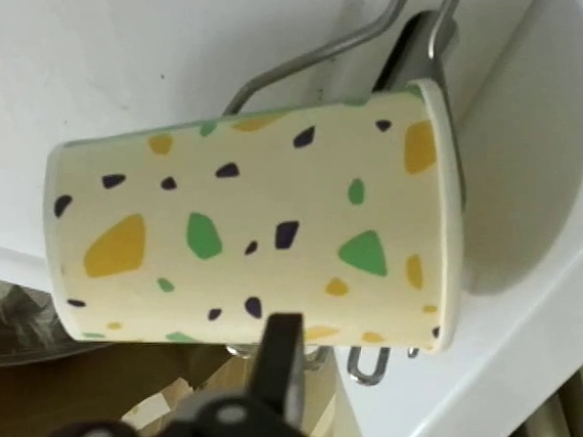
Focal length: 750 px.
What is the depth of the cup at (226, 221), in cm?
20.0
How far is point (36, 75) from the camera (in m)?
0.252
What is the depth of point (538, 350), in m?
0.261
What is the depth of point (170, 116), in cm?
26.4
